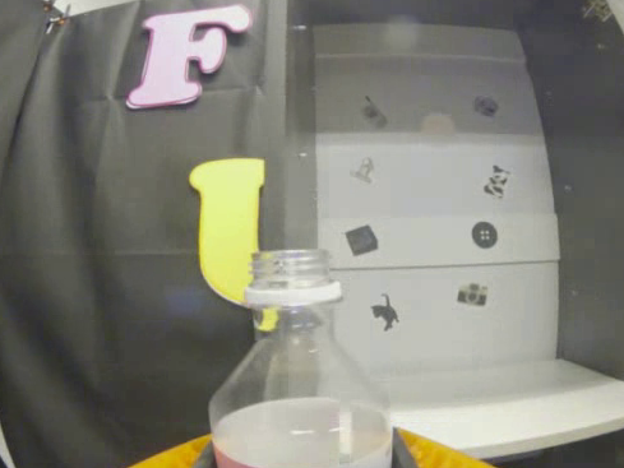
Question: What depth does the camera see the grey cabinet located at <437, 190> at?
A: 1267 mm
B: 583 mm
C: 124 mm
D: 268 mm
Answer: B

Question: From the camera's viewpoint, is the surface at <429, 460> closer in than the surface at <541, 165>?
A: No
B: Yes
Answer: B

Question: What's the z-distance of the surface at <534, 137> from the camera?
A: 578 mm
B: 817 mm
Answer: A

